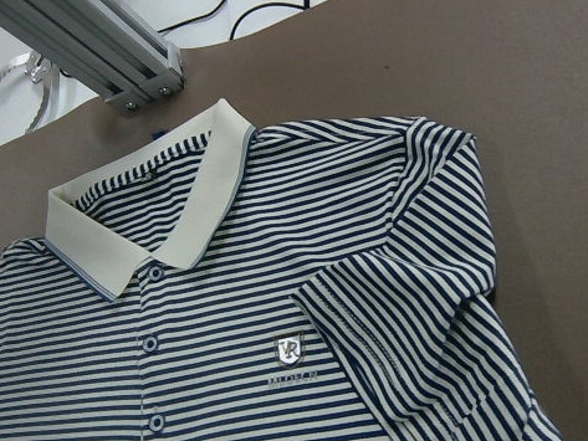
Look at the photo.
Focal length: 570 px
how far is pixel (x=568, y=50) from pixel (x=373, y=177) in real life Roughly 0.137 m
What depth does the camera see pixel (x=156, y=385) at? Roughly 0.373 m
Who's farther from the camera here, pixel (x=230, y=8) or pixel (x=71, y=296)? Pixel (x=230, y=8)
